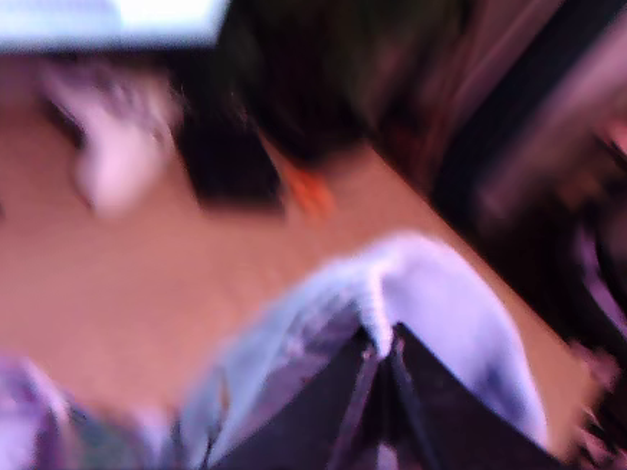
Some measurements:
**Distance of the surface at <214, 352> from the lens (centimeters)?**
about 49.7 centimeters

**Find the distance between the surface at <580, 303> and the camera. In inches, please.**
about 52.2 inches

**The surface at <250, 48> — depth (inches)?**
about 24.4 inches

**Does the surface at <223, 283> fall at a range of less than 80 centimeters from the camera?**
yes

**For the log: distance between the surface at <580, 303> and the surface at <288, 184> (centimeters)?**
about 89.6 centimeters

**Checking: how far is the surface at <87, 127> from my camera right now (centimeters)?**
about 52.6 centimeters

